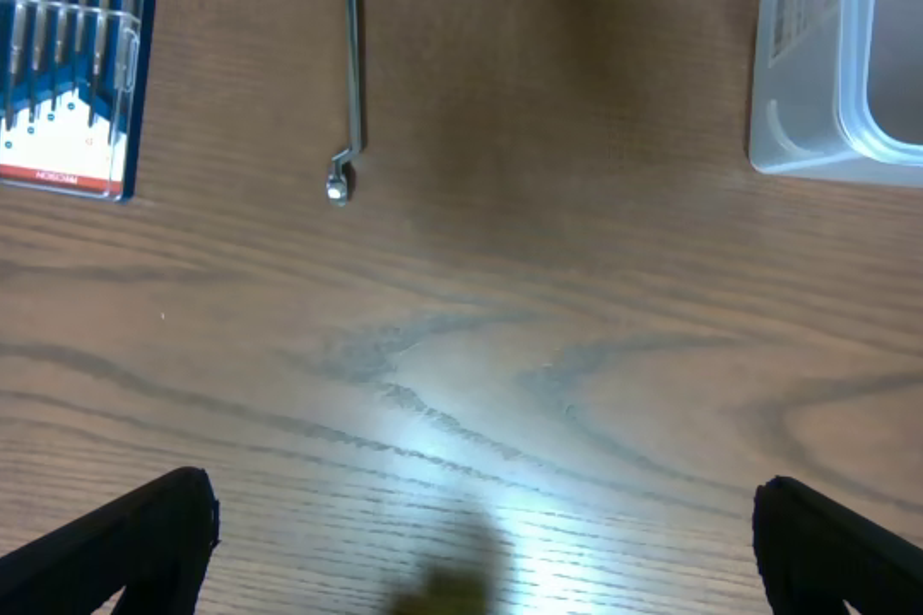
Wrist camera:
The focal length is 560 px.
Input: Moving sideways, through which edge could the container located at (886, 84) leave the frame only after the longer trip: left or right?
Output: Left.
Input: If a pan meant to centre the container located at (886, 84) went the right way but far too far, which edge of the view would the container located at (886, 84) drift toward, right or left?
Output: Left.
